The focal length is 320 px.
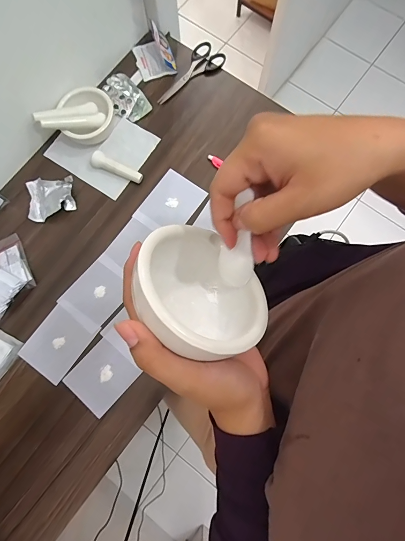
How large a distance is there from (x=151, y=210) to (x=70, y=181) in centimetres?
14.7

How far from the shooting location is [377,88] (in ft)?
4.78

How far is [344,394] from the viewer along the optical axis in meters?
0.18

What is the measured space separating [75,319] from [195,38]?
160.3 cm

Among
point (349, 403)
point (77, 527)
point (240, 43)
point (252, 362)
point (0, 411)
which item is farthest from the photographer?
point (240, 43)

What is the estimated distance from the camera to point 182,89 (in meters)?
0.60

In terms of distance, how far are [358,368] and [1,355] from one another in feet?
1.72

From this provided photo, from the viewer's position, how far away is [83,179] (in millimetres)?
572

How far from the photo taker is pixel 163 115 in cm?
59.1

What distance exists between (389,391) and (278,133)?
0.15 m

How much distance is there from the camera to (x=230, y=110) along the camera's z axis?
596mm

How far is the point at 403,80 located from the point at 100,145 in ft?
5.05

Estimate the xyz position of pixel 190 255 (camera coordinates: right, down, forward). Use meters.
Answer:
(-0.010, -0.012, 0.261)

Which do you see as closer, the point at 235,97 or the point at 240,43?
the point at 235,97

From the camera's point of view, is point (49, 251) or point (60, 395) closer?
point (60, 395)

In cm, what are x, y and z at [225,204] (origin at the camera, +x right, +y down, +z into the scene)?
(1.5, -4.3, 20.8)

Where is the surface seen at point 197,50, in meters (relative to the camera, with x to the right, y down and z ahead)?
(-0.010, -0.422, 0.617)

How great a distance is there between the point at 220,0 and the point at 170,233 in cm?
209.0

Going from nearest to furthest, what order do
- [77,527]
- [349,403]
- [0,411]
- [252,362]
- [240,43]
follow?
[349,403], [252,362], [0,411], [77,527], [240,43]

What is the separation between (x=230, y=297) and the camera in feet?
0.82

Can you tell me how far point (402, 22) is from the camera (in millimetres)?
1572

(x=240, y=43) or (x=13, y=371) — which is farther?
(x=240, y=43)

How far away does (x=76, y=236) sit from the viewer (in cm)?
55.6
